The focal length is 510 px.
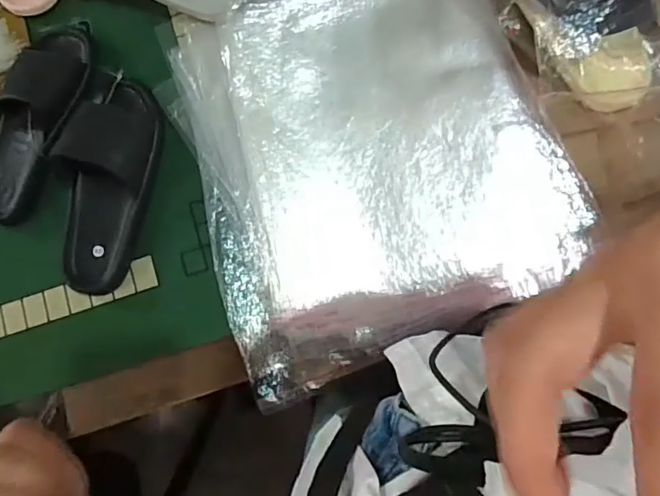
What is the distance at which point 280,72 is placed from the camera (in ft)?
1.921

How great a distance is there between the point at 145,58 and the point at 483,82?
0.418 meters

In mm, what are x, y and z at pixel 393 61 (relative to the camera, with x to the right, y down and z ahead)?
(74, -220, 583)

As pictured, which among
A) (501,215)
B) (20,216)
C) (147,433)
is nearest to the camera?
(501,215)

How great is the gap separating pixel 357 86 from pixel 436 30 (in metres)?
0.112

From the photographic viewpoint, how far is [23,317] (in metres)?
0.639

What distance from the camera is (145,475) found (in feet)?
3.998

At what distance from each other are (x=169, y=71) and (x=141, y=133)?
0.088 metres

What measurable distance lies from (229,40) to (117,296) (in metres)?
0.340

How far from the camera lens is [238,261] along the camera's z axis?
0.603 m

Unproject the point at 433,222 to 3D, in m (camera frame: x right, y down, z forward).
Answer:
(0.116, -0.031, 0.575)

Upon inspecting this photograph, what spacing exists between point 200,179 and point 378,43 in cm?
27.1

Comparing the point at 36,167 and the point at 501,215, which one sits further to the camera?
the point at 36,167

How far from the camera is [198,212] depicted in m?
0.622

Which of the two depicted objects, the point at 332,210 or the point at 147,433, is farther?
the point at 147,433

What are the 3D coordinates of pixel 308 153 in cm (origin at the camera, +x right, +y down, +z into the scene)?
(-2.5, -11.1, 58.4)

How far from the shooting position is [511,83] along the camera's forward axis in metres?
0.570

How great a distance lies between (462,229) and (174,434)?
0.998m

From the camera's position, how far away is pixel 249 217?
0.596 m

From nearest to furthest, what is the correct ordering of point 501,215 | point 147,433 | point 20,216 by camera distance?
point 501,215 < point 20,216 < point 147,433

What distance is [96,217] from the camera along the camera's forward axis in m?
0.611

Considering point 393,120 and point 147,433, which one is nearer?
point 393,120

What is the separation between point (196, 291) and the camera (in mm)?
617
